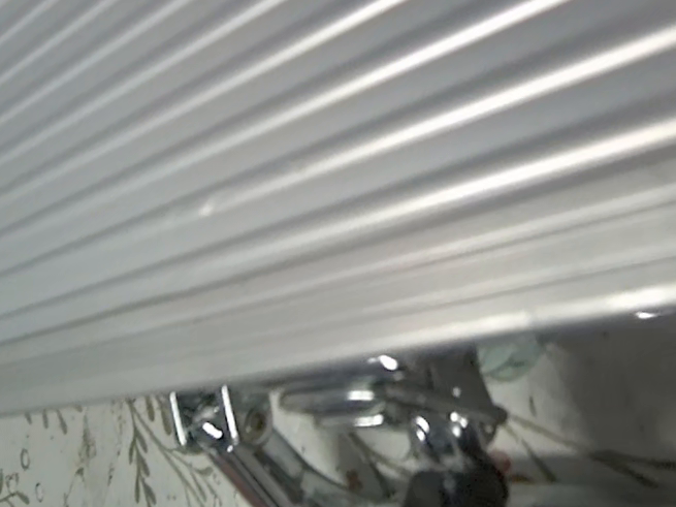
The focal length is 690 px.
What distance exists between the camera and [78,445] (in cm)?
22.5

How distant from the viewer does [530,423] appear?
0.388 ft

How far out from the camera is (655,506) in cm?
10.4

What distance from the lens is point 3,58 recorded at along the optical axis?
10.8 centimetres

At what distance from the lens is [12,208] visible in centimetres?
10.7

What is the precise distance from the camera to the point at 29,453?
0.811 ft

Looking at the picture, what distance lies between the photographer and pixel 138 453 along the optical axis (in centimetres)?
20.4

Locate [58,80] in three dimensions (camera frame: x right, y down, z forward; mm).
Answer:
(-37, -23, 99)

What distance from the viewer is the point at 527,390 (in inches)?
4.65

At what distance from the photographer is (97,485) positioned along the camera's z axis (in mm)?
219
